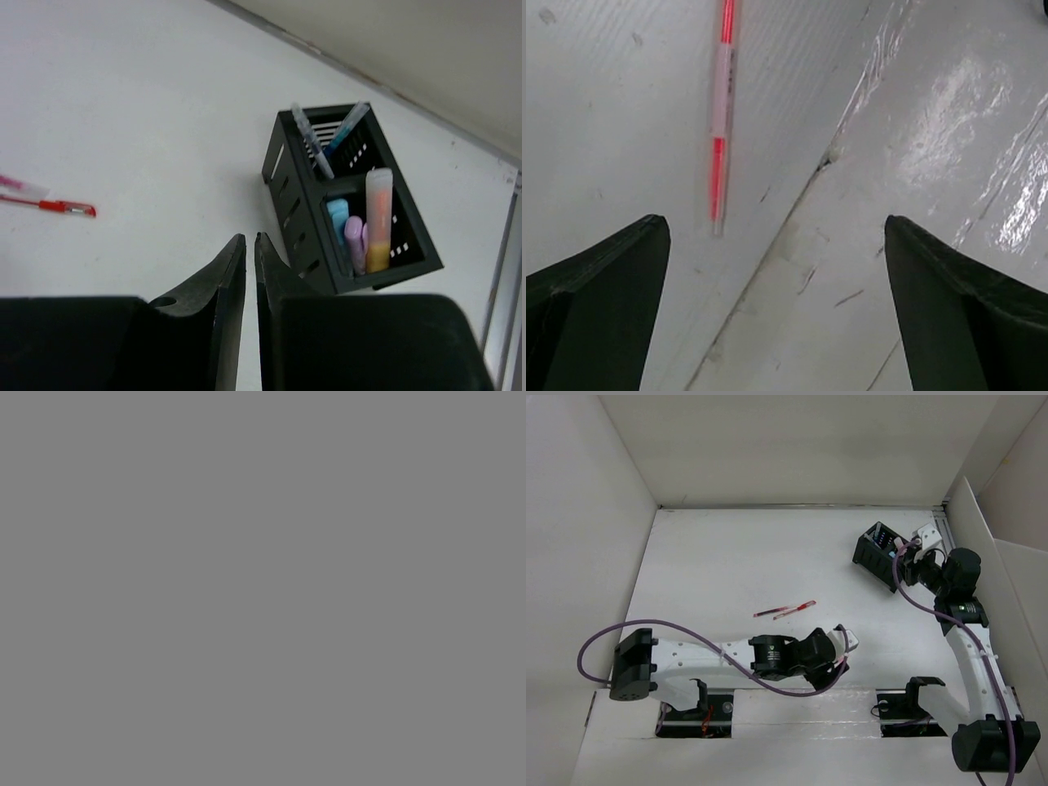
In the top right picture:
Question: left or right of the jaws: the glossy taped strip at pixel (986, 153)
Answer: The answer is right.

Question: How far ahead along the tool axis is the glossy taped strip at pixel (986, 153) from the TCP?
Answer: 3.6 inches ahead.

